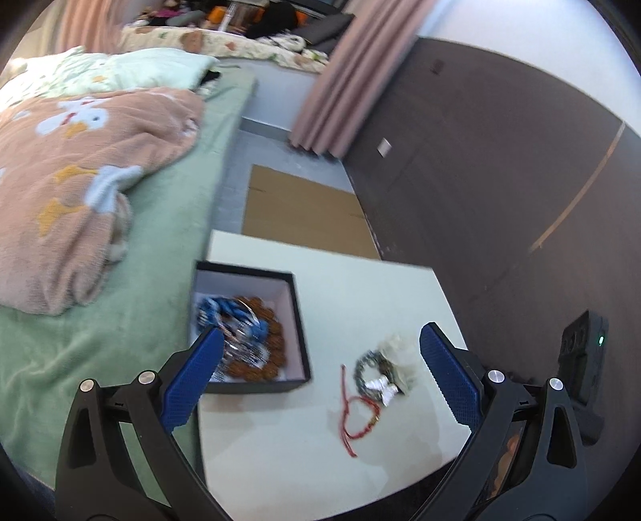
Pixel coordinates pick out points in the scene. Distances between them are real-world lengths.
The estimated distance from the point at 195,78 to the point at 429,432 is ninety-eight centimetres.
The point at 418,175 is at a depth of one hundred seven centimetres.
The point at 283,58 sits one hundred eighteen centimetres from the camera.
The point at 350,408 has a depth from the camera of twenty-four centimetres.
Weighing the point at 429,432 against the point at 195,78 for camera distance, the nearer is the point at 429,432.
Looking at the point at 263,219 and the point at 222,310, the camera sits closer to the point at 222,310.
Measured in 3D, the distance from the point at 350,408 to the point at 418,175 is one hundred nine centimetres.
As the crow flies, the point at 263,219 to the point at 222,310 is eighty-seven centimetres.
